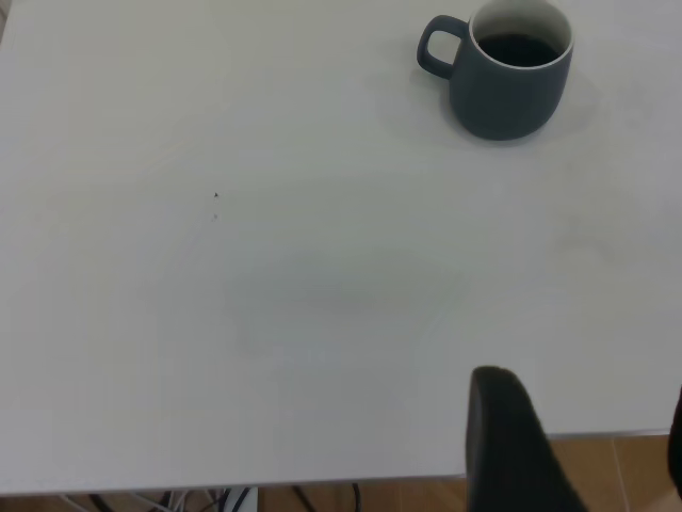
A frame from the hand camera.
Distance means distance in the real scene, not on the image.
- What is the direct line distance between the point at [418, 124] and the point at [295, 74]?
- About 12.4 centimetres.
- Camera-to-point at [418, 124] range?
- About 57.6 centimetres.
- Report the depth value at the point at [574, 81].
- About 59.1 centimetres.
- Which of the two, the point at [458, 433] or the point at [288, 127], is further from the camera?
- The point at [288, 127].
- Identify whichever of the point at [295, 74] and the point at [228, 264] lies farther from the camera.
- The point at [295, 74].
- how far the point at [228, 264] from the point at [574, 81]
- About 34.8 centimetres.
